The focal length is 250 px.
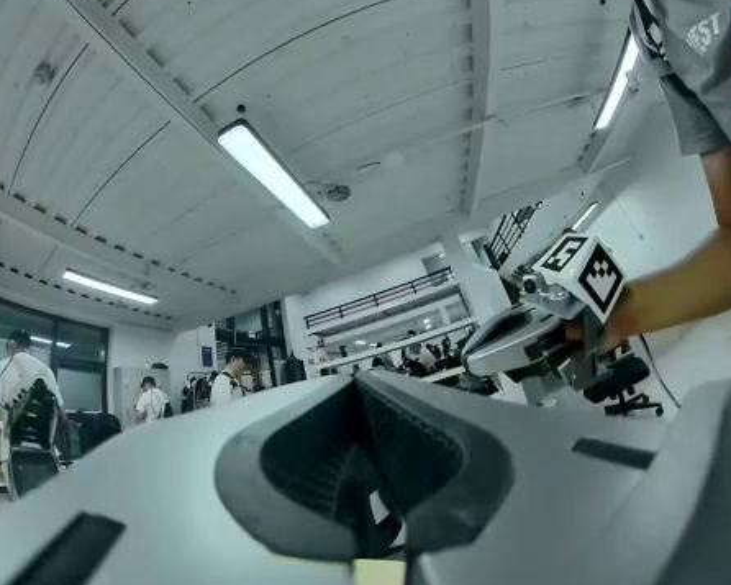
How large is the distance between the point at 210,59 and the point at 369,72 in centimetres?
101.5

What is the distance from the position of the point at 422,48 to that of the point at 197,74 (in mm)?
1462

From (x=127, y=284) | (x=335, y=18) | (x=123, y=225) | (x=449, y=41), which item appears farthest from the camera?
(x=127, y=284)

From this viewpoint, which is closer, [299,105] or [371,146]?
[299,105]

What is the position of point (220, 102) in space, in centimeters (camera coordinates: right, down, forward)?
(-90.2, -114.5, 109.3)

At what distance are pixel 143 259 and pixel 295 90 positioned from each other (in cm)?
238.4

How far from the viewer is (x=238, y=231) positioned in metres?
2.33

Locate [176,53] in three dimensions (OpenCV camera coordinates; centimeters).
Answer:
(-101.0, -122.1, 70.8)

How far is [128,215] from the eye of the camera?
152.8 centimetres

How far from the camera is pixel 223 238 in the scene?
7.620 feet

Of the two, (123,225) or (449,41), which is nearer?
(449,41)

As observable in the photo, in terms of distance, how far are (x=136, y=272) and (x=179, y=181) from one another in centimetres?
158.6

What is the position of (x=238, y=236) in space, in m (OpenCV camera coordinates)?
(-1.363, -0.567, 2.400)

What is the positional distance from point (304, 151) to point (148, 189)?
1300 millimetres

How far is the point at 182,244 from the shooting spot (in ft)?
7.10

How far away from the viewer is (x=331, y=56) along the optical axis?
1074 mm

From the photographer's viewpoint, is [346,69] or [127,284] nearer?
[346,69]

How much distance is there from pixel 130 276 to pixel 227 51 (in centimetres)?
274.4

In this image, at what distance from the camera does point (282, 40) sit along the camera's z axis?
88.8cm

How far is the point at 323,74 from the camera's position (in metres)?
1.17

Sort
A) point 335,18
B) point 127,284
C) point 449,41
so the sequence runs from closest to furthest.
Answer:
point 335,18 < point 449,41 < point 127,284

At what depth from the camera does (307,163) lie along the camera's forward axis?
1831 mm

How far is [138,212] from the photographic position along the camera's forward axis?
5.097 ft
